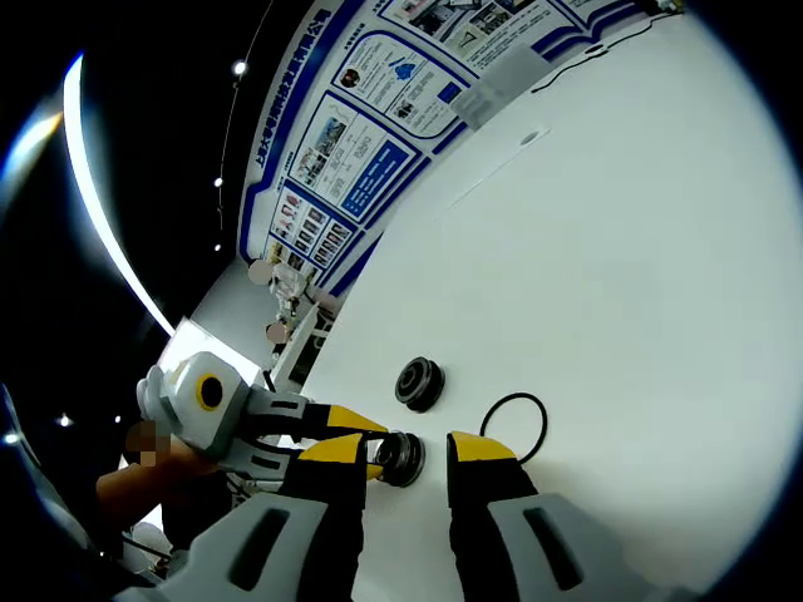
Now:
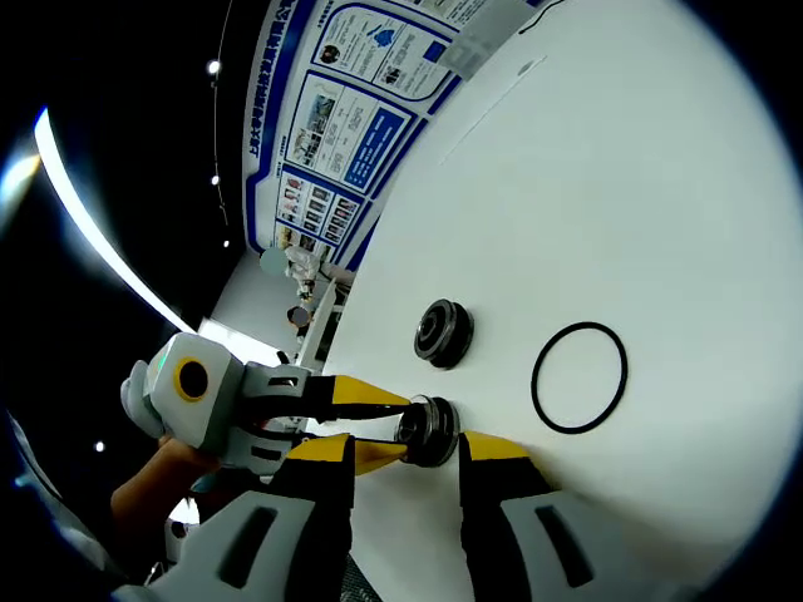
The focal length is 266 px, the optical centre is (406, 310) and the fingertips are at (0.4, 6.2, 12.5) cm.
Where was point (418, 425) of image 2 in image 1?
[393, 453]
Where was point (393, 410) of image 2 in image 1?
[375, 436]
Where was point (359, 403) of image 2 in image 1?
[348, 427]
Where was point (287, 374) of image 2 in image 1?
[288, 399]
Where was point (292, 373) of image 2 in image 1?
[293, 398]
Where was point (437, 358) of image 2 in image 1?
[412, 403]
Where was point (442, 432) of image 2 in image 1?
[411, 460]
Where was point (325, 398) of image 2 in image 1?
[321, 421]
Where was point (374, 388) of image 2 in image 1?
[361, 417]
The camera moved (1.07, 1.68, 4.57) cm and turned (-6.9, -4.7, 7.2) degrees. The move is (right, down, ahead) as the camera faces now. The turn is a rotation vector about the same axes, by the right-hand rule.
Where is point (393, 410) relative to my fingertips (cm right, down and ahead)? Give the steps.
In image 1: (375, 436)
Lens distortion: small
Corrected for the turn = (375, 436) rotated by (6.9, 4.7, -7.2) degrees = (411, 400)
Shift in x = 411 - 393 = 18 px
Pixels from centre = 411 - 406 = 5 px
Depth = (focal length × move right - pixels from centre × move ahead) / shift = (266 × 1.07 - 5 × 4.57) / 18 = (284.62 - 22.85) / 18 = 261.77 / 18 = 14.5 cm
Right of the camera ≈ -0.8 cm
Down from the camera ≈ 5.8 cm
From the fingertips = (right, down, depth) - fingertips = (-0.8, 5.8, 14.5) - (0.4, 6.2, 12.5) = (-1.2, -0.4, 2.0) cm
Between the fingers? no
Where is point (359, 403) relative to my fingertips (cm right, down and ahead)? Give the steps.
In image 1: (348, 427)
Lens distortion: small
Corrected for the turn = (348, 427) rotated by (6.9, 4.7, -7.2) degrees = (385, 394)
Shift in x = 385 - 359 = 26 px
Pixels from centre = 385 - 406 = -21 px
Depth = (focal length × move right - pixels from centre × move ahead) / shift = (266 × 1.07 - (-21) × 4.57) / 26 = (284.62 - (-95.97)) / 26 = 380.59 / 26 = 14.6 cm
Right of the camera ≈ -2.8 cm
Down from the camera ≈ 5.4 cm
From the fingertips = (right, down, depth) - fingertips = (-2.8, 5.4, 14.6) - (0.4, 6.2, 12.5) = (-3.2, -0.8, 2.1) cm
Between the fingers? no
